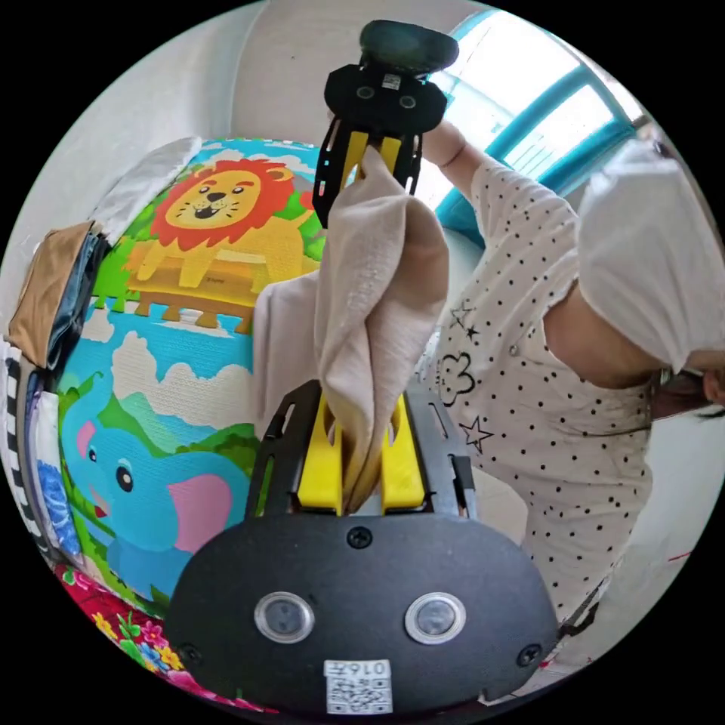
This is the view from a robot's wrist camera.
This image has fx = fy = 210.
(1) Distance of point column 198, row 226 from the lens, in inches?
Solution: 12.8 inches
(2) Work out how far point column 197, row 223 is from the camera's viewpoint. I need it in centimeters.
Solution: 32.6 centimeters
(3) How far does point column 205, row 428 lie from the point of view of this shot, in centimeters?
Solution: 26.4 centimeters
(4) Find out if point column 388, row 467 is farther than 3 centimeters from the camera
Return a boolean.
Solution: true
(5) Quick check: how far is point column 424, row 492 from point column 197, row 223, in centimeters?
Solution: 61.2 centimeters
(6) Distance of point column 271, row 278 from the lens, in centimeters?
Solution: 35.6 centimeters
